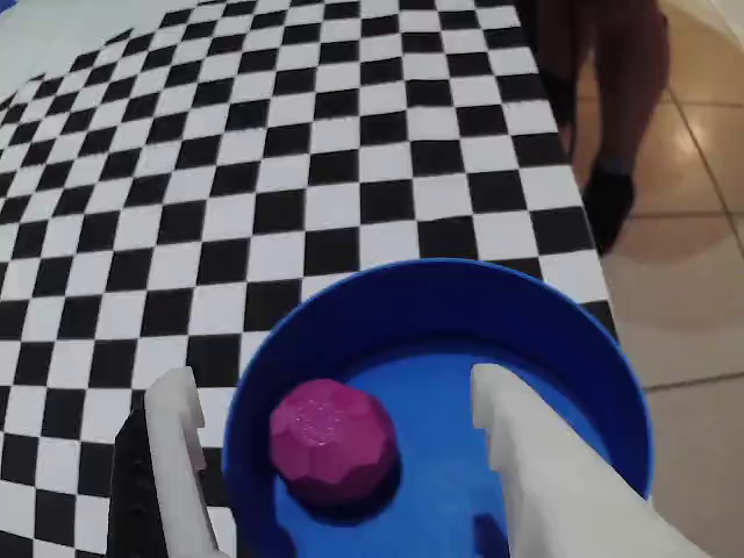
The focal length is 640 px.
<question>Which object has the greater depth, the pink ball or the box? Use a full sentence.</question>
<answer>Of the pink ball and the box, the one farther from the camera is the box.</answer>
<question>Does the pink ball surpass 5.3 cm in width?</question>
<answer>no</answer>
